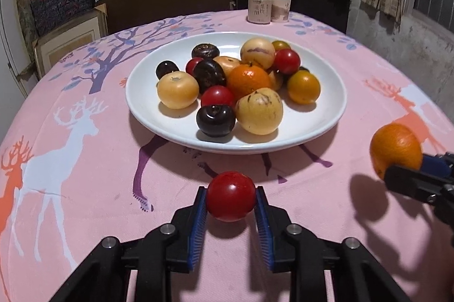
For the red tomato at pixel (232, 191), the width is 2.8 centimeters.
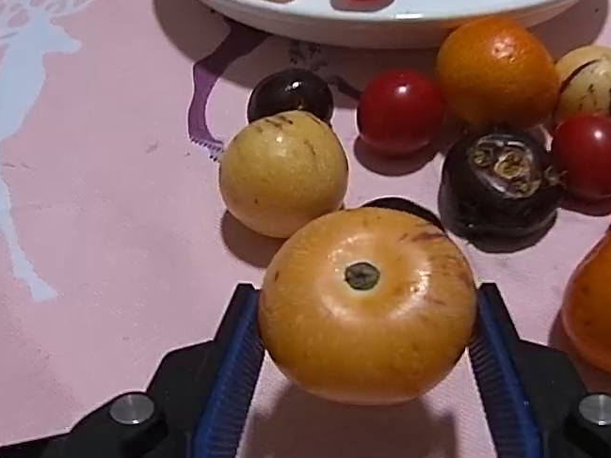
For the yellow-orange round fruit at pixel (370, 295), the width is 4.2 centimeters.
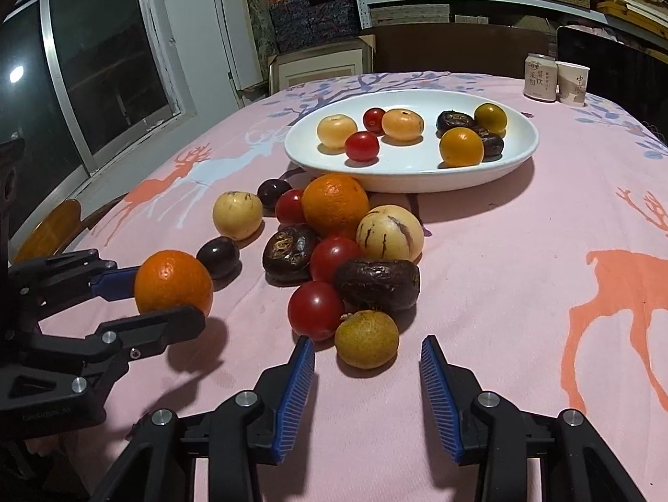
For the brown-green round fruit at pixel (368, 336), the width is 2.9 centimeters.
